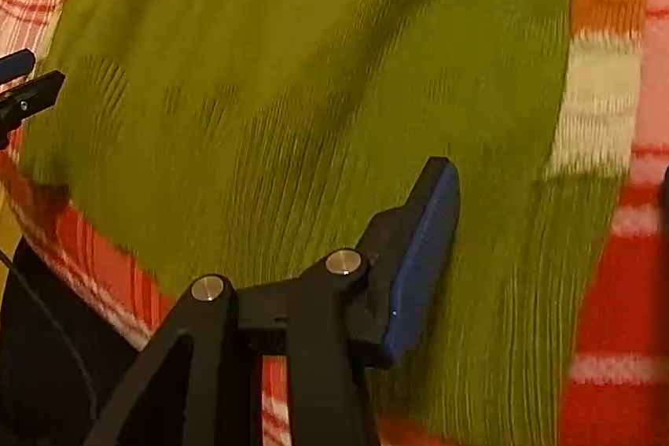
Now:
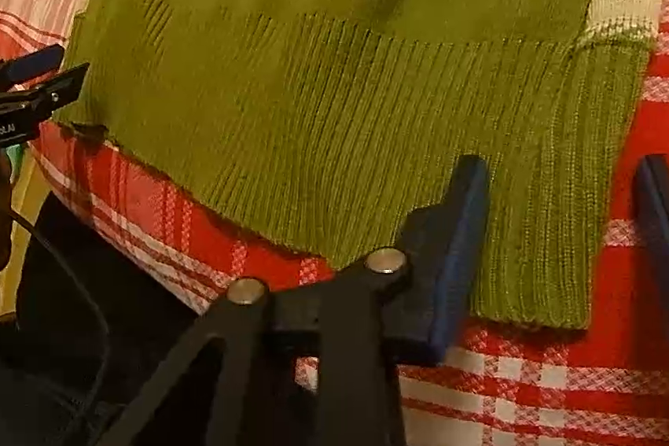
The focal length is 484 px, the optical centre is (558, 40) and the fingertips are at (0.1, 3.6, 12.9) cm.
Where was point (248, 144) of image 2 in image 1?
[209, 244]
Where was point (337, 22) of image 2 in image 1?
[290, 128]
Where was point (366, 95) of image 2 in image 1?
[322, 213]
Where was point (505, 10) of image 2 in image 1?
[467, 129]
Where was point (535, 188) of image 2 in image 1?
[499, 329]
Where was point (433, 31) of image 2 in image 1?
[391, 146]
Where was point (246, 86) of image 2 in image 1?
[203, 183]
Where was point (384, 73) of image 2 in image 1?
[340, 189]
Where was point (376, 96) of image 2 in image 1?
[333, 215]
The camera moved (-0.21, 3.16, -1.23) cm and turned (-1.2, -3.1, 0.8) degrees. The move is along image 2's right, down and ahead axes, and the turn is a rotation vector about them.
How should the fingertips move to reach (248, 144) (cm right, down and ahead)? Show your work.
Match in image 1: (209, 244)
Lens distortion: too large to triangulate
Depth by eye ≈ 14.0 cm
Right of the camera ≈ -10.7 cm
Down from the camera ≈ 3.6 cm
From the fingertips = (right, down, depth) − fingertips = (-10.7, 3.6, 14.0) − (0.1, 3.6, 12.9) = (-10.8, 0.0, 1.1) cm
Between the fingers? no
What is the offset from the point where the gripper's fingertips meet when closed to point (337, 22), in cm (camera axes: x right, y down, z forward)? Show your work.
Match in image 1: (290, 128)
Lens distortion: too large to triangulate
Depth by eye ≈ 15.3 cm
Right of the camera ≈ -7.5 cm
Down from the camera ≈ -0.6 cm
From the fingertips = (right, down, depth) − fingertips = (-7.5, -0.6, 15.3) − (0.1, 3.6, 12.9) = (-7.6, -4.2, 2.4) cm
Between the fingers? no
